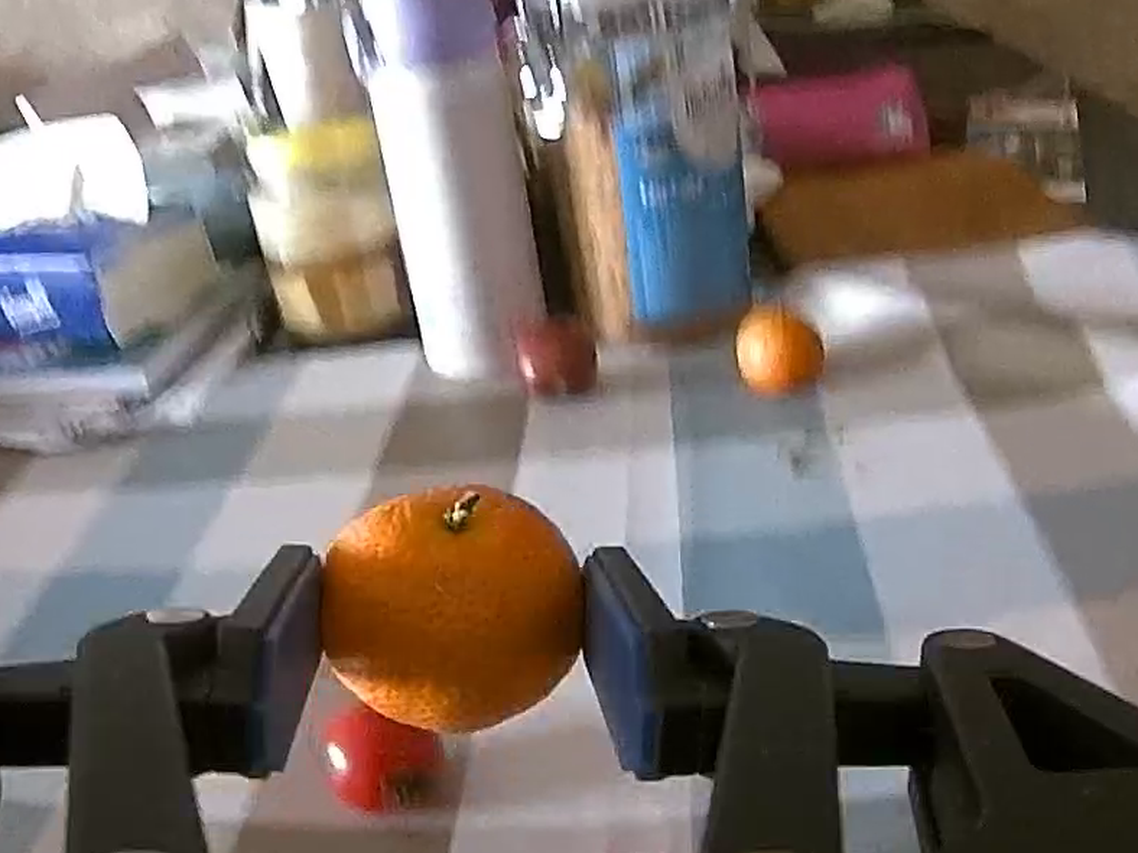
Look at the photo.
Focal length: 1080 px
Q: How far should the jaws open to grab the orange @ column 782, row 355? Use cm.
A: About 3.9 cm.
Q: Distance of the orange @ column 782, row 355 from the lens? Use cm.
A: Looks like 44.6 cm.
